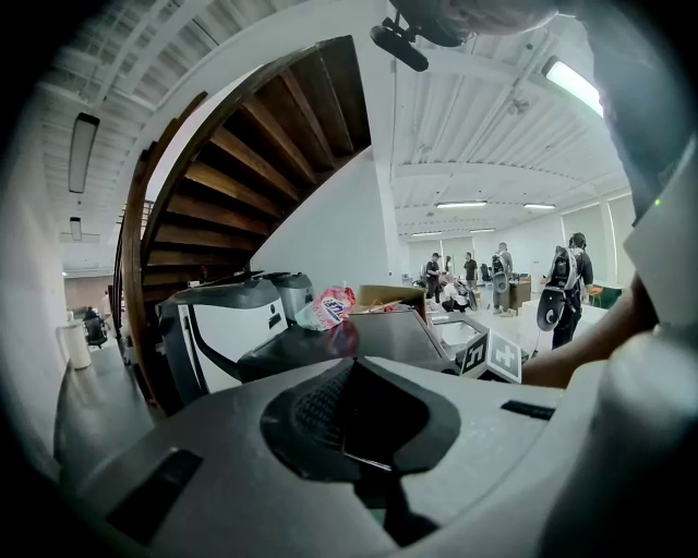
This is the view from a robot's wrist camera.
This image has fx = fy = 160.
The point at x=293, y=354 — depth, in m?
Around 0.466 metres.
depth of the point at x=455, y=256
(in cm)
Around 425.0 centimetres.
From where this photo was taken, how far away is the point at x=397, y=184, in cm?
Around 275.7 centimetres.
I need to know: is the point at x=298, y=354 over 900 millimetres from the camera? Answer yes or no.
No.
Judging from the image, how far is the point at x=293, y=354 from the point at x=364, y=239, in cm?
Around 150.9 centimetres.
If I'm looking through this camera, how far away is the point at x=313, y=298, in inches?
Around 64.8 inches.
